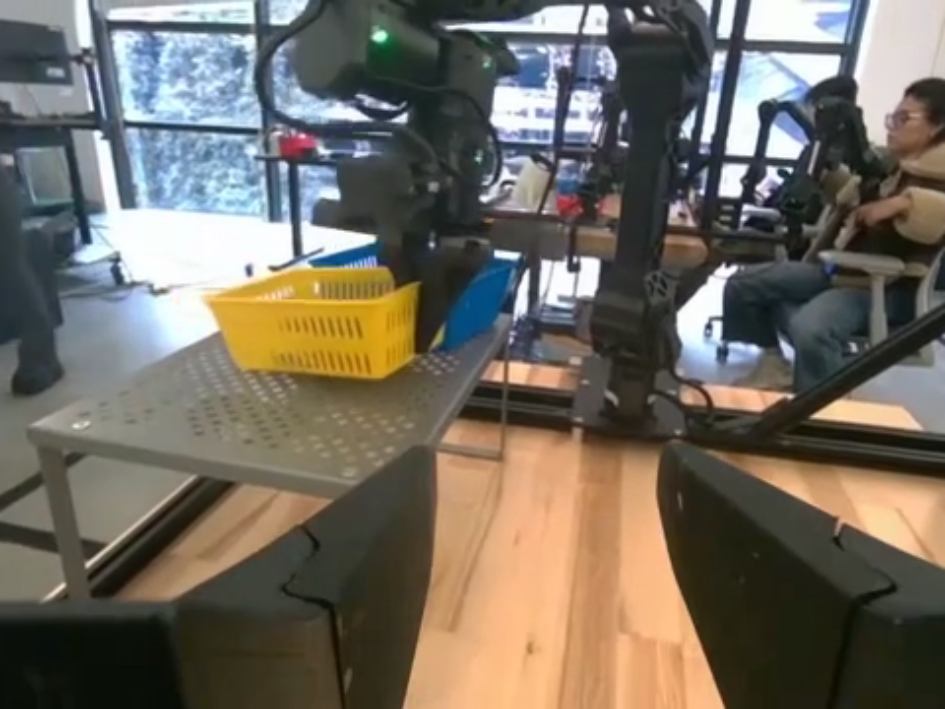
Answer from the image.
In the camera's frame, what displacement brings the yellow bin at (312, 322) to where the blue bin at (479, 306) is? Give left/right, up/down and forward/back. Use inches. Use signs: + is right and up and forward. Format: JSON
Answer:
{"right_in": 4.2, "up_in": 0.8, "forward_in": 4.4}
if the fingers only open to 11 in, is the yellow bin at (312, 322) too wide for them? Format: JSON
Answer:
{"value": false}
